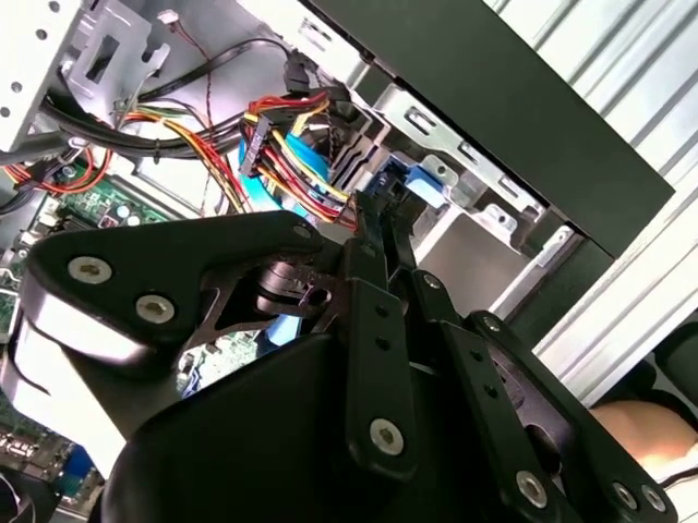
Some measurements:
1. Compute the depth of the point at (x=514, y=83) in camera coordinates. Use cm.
15.5 cm
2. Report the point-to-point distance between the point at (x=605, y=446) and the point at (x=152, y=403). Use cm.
9.3 cm
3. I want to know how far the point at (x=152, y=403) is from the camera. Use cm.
6.9 cm
